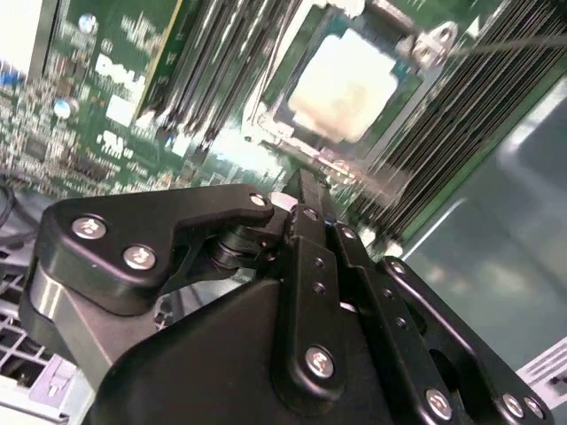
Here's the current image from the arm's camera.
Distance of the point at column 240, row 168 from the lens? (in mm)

approx. 205 mm

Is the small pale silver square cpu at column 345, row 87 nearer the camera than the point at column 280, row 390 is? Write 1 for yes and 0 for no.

0

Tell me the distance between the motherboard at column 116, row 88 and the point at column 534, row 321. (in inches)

approx. 8.7 in

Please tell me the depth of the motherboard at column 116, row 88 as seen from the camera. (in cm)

approx. 18.4 cm

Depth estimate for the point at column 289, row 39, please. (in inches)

approx. 6.6 in

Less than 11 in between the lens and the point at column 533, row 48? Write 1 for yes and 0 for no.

1

